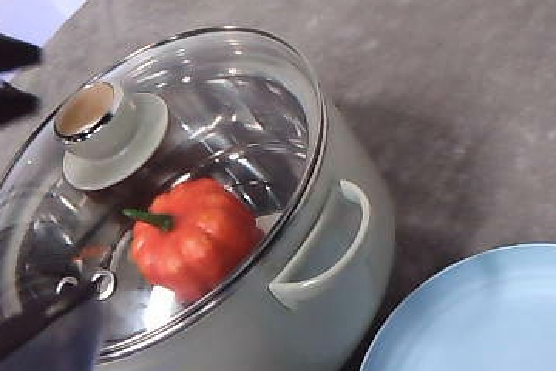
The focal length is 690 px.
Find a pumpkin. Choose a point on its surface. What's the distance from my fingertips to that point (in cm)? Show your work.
Where the fingertips would meet: at (346, 299), depth ≈ 13.4 cm
Pumpkin: at (193, 235), depth ≈ 42.2 cm
Forward = object depth − fingertip depth = 42.2 − 13.4 = 28.8 cm
Right of the fingertips ≈ -9.3 cm
Down from the fingertips ≈ 1.7 cm
Distance = √(forward² + right² + down²) = √(28.8² + (-9.3)² + 1.7²) = 30.3 cm
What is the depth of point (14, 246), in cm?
43.7
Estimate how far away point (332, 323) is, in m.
0.388
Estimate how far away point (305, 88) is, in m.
0.420
